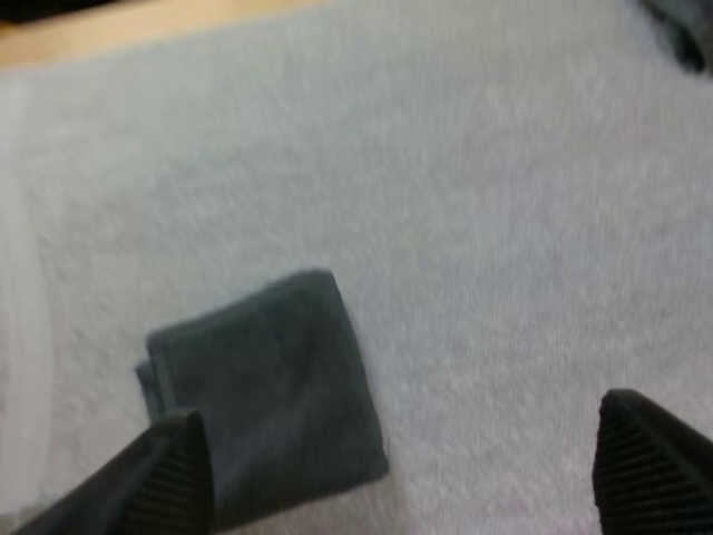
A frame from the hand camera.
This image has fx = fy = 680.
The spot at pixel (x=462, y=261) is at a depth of 51.2cm.
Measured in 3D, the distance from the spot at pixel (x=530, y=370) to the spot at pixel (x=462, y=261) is 9.7cm.
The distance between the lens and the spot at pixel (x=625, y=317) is 48.6cm.
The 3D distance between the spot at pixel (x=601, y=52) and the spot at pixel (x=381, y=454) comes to 40.1cm.
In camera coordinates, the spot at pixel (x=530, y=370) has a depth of 47.1cm.
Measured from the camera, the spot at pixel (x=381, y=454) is 43.0cm away.
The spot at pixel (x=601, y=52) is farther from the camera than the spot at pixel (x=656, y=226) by 7.9cm.
